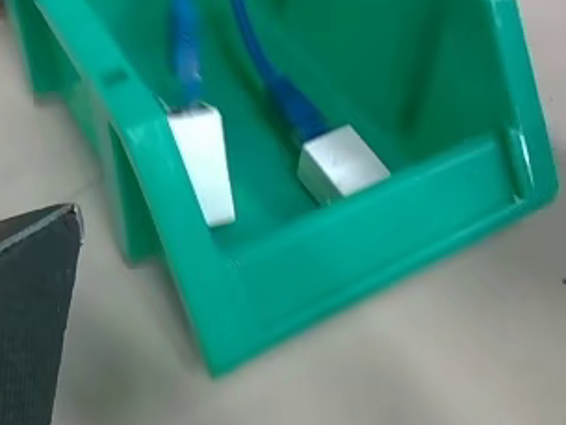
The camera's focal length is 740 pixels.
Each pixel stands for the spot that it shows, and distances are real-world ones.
The distance from the spot at (379, 347) to the spot at (474, 99) is 8 cm.
The camera is separated from the spot at (448, 167) by 21 cm.
The distance from the camera to the spot at (474, 99) is 23 cm.
From the viewpoint of this photo, the spot at (379, 347) is 21 cm away.
The camera sees the spot at (429, 38) at a depth of 23 cm.
The vector from the spot at (316, 281) to the spot at (448, 167) has a length of 5 cm.
The distance from the camera to the spot at (357, 179) is 24 cm.
Between the spot at (429, 38) and the spot at (357, 179), the distance is 5 cm.
